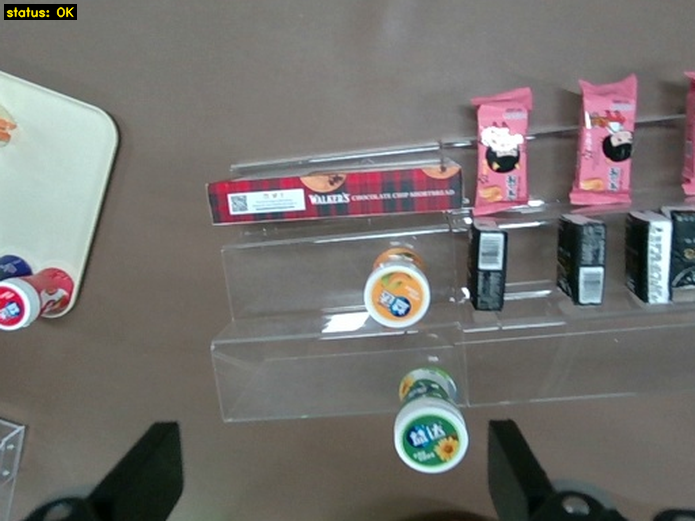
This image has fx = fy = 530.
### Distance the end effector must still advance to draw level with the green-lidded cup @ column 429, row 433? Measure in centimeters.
22.2 centimetres

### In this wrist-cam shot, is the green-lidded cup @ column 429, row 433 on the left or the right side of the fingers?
right

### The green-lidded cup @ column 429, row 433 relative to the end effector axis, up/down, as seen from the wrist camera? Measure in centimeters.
down 11.6 centimetres

